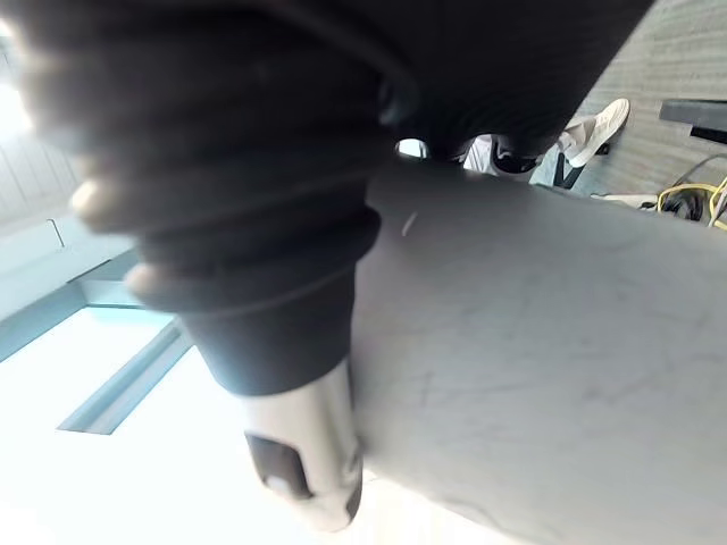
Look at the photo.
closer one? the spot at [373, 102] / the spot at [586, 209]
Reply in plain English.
In the comparison between the spot at [373, 102] and the spot at [586, 209], the closer to the camera is the spot at [373, 102].
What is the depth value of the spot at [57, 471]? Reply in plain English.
The picture puts the spot at [57, 471] at a depth of 863 millimeters.
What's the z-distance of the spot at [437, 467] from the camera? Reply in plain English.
In camera coordinates, the spot at [437, 467] has a depth of 76 millimeters.
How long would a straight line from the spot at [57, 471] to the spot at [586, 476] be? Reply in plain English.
The Euclidean distance from the spot at [57, 471] to the spot at [586, 476] measures 1210 millimeters.
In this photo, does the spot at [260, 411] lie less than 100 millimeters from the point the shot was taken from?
yep
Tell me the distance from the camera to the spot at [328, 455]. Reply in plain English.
The z-distance from the camera to the spot at [328, 455] is 73 millimeters.
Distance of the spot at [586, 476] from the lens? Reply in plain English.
The z-distance from the camera to the spot at [586, 476] is 67 millimeters.
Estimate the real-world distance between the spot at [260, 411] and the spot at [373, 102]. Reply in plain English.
The vector from the spot at [260, 411] to the spot at [373, 102] has a length of 58 millimeters.
